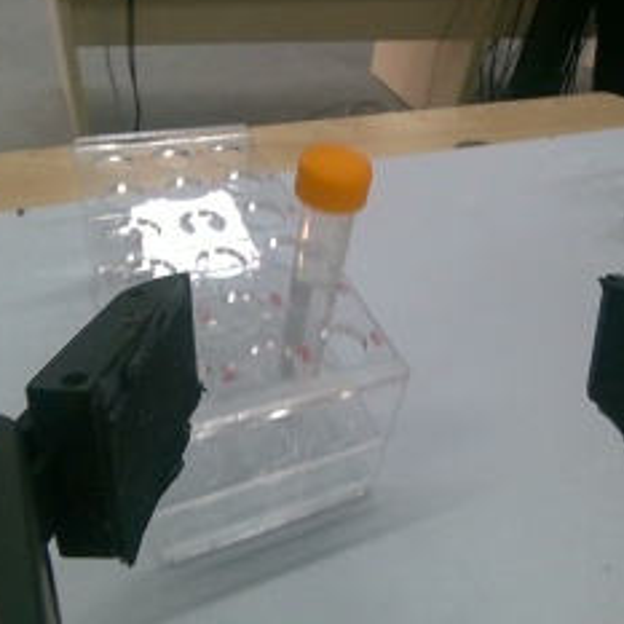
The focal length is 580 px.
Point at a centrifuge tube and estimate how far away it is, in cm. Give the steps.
Pixel: (333, 175)
Endpoints: (300, 376), (339, 146)
Size in the image = √((339 − 300)² + (376 − 146)²) = 233 px
True size ≈ 6.7 cm
Distance from the camera = focal length × true size / size in the image = 580 × 6.7 / 233 = 16.7 cm
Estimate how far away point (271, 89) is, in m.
2.059
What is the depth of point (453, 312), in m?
0.305
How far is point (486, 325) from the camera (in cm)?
30.1
